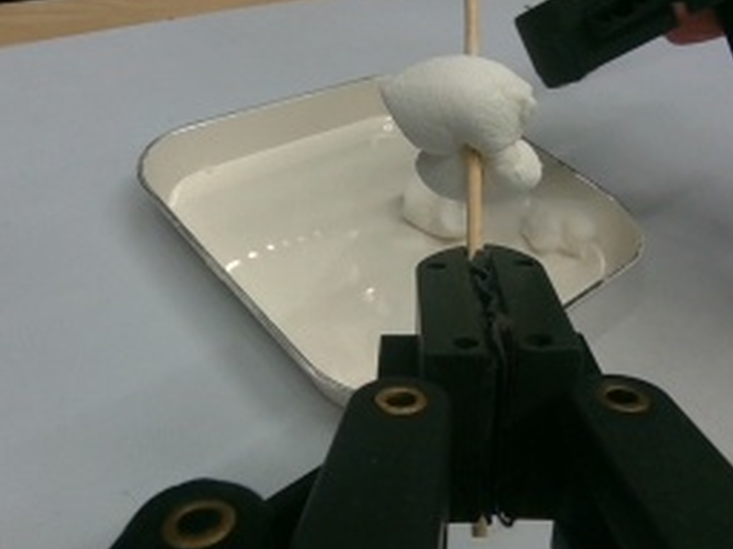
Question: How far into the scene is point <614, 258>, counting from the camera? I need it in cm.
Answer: Maybe 23.6 centimeters.

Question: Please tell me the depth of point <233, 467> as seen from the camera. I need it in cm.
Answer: It's 16.7 centimeters away.

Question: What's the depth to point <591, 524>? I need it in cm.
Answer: That's 6.7 centimeters.

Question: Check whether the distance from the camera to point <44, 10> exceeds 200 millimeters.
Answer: yes

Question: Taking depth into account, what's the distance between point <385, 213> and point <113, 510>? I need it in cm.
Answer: They're about 14.3 centimeters apart.

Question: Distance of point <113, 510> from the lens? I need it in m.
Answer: 0.156 meters or so.

